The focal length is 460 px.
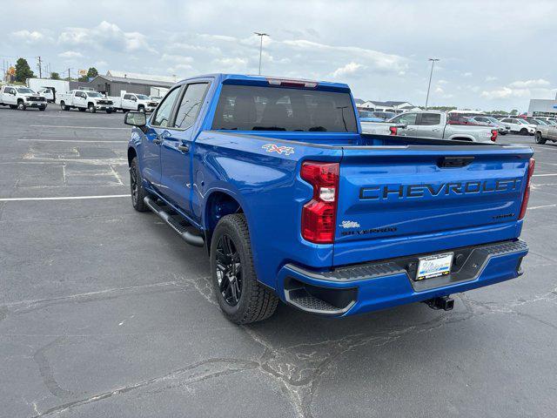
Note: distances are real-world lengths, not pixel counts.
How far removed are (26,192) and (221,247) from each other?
5.76 metres

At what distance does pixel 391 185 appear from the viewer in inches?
107

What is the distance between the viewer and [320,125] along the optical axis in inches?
192

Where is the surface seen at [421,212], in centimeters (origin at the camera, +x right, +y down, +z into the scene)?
(92, 2, 292)

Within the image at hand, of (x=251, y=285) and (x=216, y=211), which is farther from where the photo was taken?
(x=216, y=211)

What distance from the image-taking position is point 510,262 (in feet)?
11.2

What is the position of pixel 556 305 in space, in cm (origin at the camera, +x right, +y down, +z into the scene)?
(268, 93, 439)

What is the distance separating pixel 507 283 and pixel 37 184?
26.5ft

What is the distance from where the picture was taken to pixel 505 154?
10.6 feet

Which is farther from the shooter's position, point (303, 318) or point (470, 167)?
point (303, 318)

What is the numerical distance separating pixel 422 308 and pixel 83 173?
8361mm

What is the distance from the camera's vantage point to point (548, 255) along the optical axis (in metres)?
5.89

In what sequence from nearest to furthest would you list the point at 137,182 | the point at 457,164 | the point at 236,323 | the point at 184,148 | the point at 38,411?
1. the point at 38,411
2. the point at 457,164
3. the point at 236,323
4. the point at 184,148
5. the point at 137,182

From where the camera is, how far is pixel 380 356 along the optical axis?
329 cm

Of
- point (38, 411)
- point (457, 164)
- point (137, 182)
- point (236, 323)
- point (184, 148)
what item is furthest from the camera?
point (137, 182)

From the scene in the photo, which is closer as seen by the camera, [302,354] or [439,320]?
[302,354]

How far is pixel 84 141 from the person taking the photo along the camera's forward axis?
16.6 m

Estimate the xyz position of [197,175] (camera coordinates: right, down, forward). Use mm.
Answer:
(-723, -301, 4094)

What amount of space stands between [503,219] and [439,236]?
0.72m

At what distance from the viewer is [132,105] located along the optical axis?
4056 cm

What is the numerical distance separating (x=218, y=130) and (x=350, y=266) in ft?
6.81

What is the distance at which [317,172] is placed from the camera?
2596 mm

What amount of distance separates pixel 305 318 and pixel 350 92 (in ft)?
8.70
